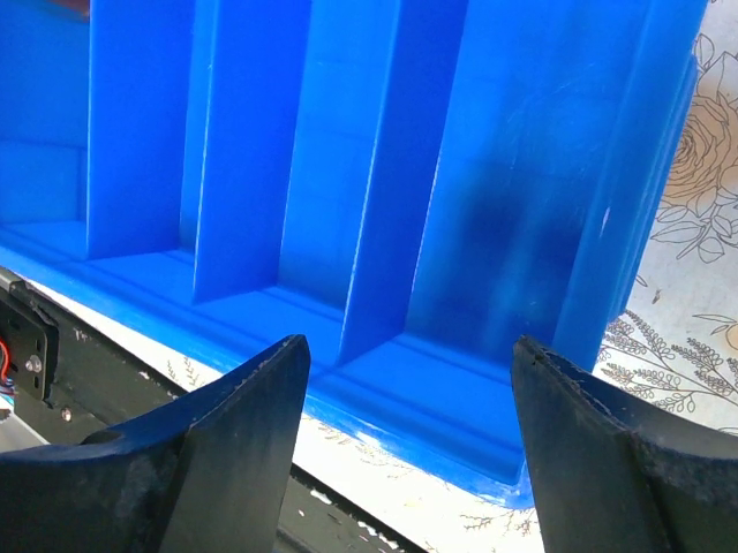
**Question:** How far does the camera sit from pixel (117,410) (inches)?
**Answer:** approx. 15.5 in

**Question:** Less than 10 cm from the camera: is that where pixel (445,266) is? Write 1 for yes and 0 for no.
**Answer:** 0

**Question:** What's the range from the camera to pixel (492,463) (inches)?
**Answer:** approx. 6.0 in

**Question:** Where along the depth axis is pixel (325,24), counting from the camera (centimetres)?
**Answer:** approx. 24.6 cm

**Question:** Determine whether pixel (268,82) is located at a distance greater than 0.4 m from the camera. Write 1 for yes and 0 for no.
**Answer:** 0

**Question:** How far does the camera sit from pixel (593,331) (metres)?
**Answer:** approx. 0.132 m

